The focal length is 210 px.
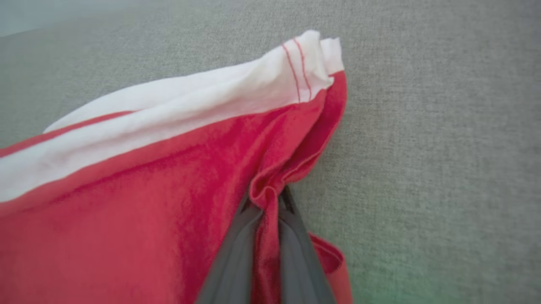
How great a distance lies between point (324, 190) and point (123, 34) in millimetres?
220

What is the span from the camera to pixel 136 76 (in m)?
0.158

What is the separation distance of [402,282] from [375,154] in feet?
0.191

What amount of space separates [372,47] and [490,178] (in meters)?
0.095

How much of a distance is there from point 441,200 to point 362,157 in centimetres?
4.0

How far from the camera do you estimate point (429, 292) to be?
85mm

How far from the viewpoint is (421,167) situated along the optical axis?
10.0 centimetres

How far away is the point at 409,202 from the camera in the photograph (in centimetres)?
9.6

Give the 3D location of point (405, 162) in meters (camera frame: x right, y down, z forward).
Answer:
(0.067, 0.006, 0.102)

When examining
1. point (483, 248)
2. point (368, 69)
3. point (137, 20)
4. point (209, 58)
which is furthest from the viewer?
point (137, 20)

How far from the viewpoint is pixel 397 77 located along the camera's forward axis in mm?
118

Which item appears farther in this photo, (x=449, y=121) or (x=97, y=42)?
(x=97, y=42)

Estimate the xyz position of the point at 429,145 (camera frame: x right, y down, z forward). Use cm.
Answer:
(8.0, -0.3, 10.2)

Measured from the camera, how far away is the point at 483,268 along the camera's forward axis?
8.4 cm

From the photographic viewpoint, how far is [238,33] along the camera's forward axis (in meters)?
0.155

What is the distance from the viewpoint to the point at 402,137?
0.106 meters

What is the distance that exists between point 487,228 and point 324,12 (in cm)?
15.8

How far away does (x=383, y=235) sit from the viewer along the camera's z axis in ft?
0.310

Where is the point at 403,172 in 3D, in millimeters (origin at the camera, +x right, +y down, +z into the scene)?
(66, 10, 101)

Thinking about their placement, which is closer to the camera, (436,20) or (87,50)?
(436,20)

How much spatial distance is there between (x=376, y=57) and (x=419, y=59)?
2.4 centimetres

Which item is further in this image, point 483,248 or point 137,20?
point 137,20

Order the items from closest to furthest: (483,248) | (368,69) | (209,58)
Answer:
(483,248), (368,69), (209,58)
